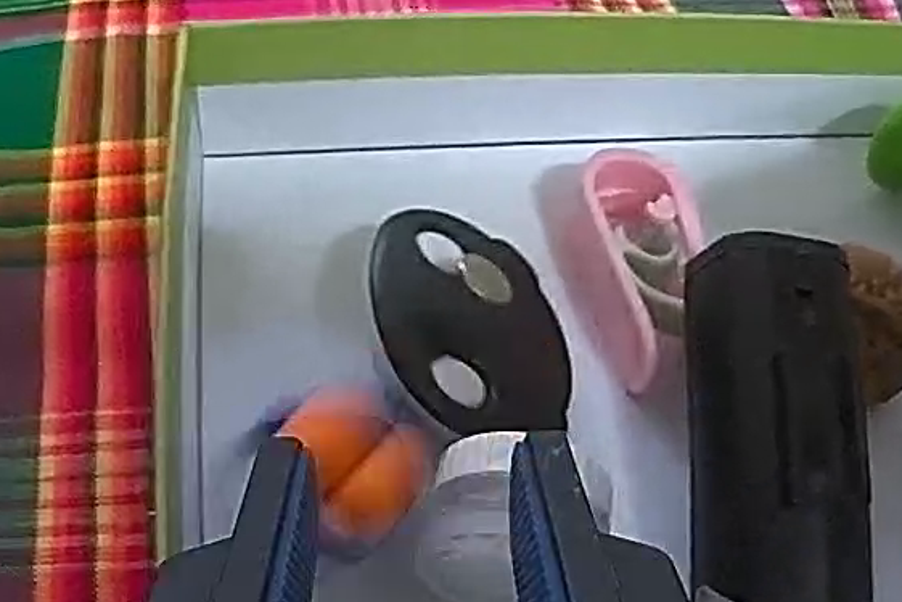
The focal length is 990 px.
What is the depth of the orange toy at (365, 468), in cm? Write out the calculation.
Physical size ≈ 2.3 cm
Edges: (332, 388), (392, 531)
Size in pixels = √((392 − 332)² + (531 − 388)²) = 155 px
Depth = focal length × physical size / size in pixels = 990 × 2.3 / 155 = 14.7 cm
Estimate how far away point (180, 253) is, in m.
0.160
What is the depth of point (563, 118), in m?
0.208
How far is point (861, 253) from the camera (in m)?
0.169
